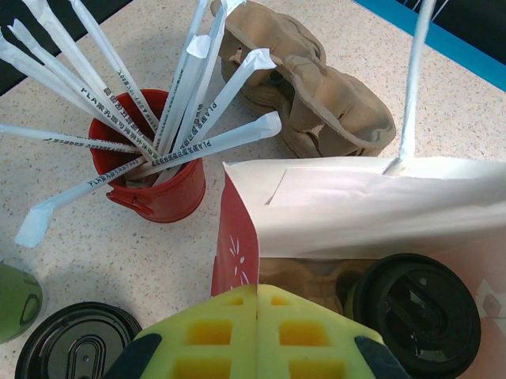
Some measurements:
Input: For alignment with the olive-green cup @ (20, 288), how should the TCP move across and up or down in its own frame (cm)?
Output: 20.6 centimeters left, then 12.4 centimeters down.
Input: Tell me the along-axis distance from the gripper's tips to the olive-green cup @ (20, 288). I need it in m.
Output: 0.125 meters.
